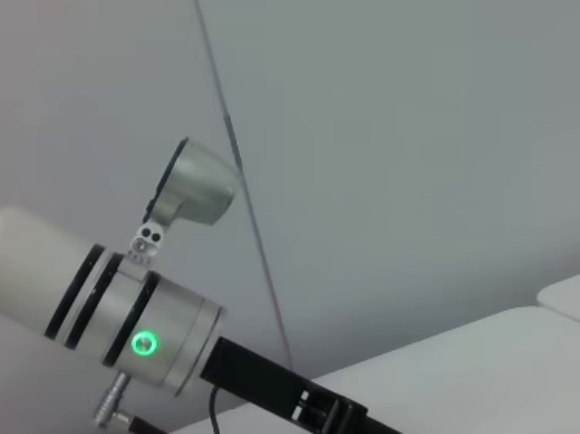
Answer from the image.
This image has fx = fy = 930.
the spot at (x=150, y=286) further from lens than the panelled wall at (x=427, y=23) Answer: no
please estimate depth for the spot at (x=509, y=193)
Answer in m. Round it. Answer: 0.88 metres
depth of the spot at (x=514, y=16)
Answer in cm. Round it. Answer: 84 centimetres
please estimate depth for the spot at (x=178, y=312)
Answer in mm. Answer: 510 millimetres
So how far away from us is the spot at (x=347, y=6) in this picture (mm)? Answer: 794 millimetres
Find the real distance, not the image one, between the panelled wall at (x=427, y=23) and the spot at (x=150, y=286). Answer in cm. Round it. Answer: 42 centimetres
